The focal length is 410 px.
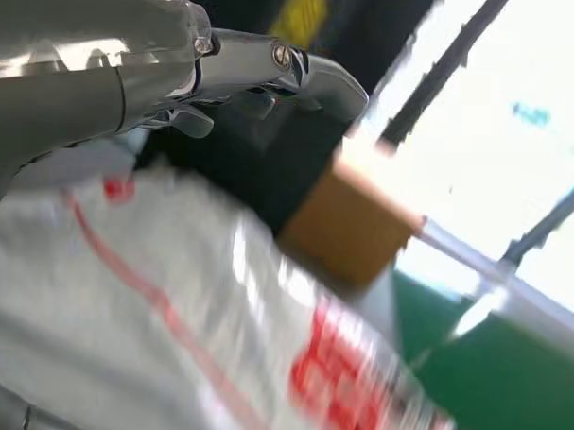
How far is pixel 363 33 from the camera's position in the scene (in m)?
0.264

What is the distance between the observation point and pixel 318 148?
29.9 cm

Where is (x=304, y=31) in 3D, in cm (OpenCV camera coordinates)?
(1.1, -12.1, 27.0)

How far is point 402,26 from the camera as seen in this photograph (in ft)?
0.847

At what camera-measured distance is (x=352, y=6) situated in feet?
0.849

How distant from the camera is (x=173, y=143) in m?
0.320

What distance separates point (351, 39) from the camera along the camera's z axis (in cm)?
26.6

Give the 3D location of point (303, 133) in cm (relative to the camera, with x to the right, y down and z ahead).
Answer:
(1.1, -5.9, 29.7)

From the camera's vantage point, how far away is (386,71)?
27.0 centimetres

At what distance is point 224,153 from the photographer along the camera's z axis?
1.033 feet

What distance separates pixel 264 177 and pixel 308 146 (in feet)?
0.139
